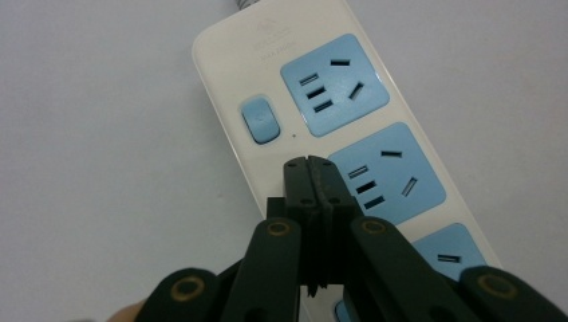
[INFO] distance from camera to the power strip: 12.4 cm
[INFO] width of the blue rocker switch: 1.1 cm
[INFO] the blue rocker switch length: 1.8 cm
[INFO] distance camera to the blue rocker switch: 11.7 cm
